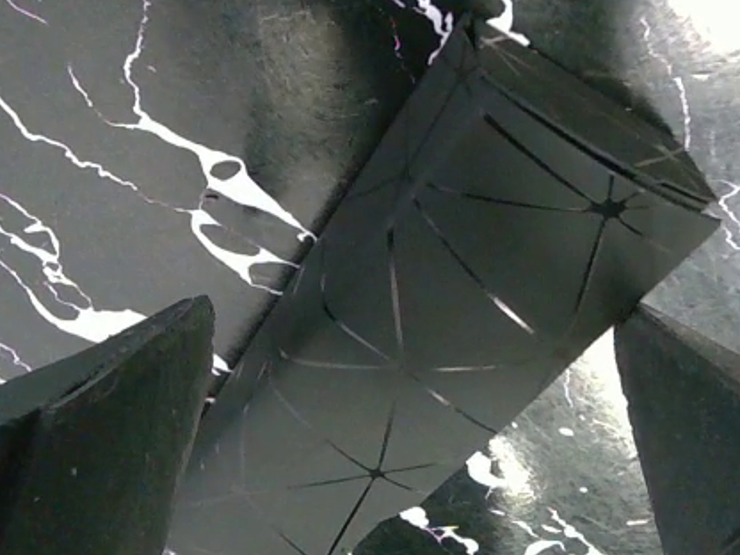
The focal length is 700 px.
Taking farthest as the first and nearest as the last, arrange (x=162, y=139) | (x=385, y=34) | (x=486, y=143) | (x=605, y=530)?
(x=605, y=530) → (x=162, y=139) → (x=385, y=34) → (x=486, y=143)

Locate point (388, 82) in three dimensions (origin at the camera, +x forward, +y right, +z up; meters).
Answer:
(0.136, 0.004, 0.039)

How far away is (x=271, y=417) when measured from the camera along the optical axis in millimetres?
160

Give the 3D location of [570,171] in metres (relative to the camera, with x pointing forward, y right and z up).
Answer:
(0.109, 0.032, 0.017)

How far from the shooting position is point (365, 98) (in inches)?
5.49

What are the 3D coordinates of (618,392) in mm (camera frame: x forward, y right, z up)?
(189, 68, -31)

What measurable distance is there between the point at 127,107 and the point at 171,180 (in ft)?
0.062

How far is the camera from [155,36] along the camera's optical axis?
0.446 ft

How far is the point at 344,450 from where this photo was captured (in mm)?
161

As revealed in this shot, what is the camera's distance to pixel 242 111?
0.474ft

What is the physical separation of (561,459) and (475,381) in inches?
3.28

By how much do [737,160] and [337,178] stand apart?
0.085m

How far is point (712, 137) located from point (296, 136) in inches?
3.41

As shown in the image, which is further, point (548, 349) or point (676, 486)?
point (548, 349)

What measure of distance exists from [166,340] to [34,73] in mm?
65

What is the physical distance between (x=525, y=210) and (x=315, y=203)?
5.8cm

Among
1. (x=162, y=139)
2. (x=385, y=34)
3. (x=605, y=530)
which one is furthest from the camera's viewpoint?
(x=605, y=530)

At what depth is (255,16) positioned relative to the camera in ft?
0.429

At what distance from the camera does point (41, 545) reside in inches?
3.47

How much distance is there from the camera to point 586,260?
0.121 metres

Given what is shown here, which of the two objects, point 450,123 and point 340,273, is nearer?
point 450,123

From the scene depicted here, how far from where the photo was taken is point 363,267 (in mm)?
131
